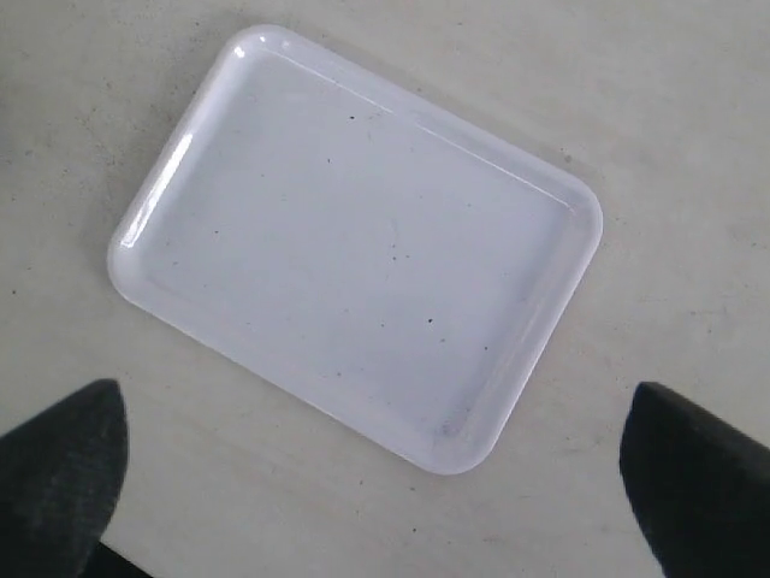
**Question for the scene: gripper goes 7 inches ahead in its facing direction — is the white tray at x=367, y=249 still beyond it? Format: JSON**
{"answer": true}

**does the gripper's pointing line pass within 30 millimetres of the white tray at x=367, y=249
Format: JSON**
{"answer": false}

